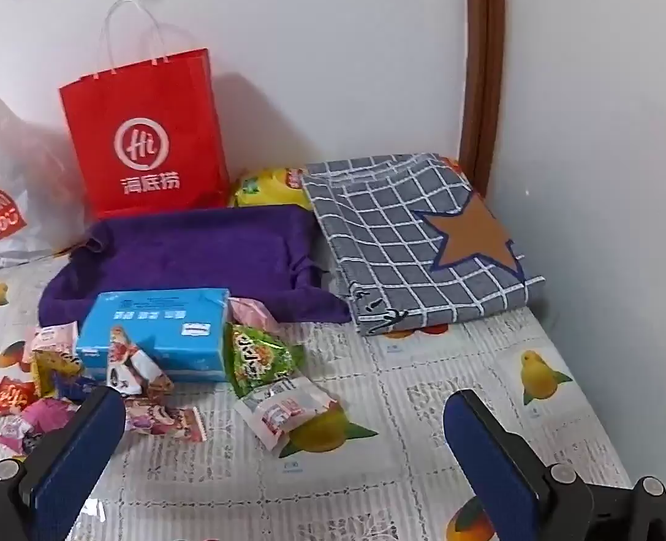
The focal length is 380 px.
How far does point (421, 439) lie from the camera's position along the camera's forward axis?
0.31 meters

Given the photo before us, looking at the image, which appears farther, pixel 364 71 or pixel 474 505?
pixel 364 71

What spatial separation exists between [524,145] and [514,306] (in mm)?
308

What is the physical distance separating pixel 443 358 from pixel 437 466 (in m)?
0.13

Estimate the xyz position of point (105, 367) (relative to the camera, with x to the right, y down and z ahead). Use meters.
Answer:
(-0.226, 0.098, 0.320)

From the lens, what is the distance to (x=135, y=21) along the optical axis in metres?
0.46

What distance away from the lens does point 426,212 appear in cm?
56.3

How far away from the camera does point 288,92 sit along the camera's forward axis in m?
0.60

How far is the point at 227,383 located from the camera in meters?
0.35

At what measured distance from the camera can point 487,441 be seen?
0.274ft

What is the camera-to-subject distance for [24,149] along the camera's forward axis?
413 millimetres

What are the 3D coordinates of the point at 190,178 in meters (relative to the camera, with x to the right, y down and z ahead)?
(-0.210, -0.140, 0.527)

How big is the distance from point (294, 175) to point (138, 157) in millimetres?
259

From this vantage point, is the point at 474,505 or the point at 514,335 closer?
the point at 474,505

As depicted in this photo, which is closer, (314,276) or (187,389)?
(187,389)

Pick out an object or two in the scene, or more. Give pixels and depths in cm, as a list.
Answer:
- white-and-red sachet (287, 410): 30.5 cm

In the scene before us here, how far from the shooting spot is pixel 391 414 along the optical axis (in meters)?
0.33

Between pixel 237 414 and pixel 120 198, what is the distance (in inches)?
15.99
